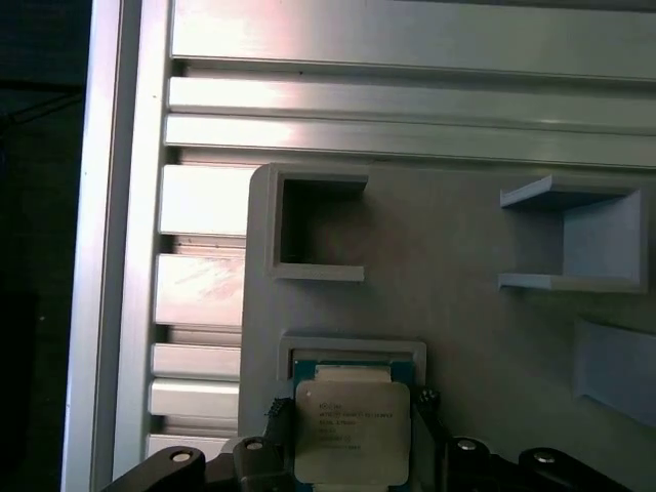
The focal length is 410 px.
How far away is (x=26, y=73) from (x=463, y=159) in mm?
1278

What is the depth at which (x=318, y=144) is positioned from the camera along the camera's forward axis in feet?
0.595

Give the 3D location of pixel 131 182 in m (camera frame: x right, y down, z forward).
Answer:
(-0.087, -0.031, 0.181)

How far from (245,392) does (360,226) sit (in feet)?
0.280

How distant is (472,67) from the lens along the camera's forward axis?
180 millimetres

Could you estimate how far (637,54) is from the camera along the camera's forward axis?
180mm

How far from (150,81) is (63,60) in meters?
1.132

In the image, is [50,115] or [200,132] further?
[50,115]

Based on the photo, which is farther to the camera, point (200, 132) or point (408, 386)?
point (200, 132)

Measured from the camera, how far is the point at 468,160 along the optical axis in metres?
0.180

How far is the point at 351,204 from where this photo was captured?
174 millimetres

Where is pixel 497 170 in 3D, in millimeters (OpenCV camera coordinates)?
(76, -36, 180)

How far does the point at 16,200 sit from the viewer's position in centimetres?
102.6

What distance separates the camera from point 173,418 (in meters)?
0.180

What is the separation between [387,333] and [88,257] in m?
0.136

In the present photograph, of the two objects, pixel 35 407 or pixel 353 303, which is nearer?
pixel 353 303

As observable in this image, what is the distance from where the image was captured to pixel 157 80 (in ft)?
0.596

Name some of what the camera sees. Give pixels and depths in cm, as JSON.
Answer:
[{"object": "grey fixture tray", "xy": [461, 339], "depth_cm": 17.1}, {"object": "cpu", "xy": [354, 436], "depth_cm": 14.7}]
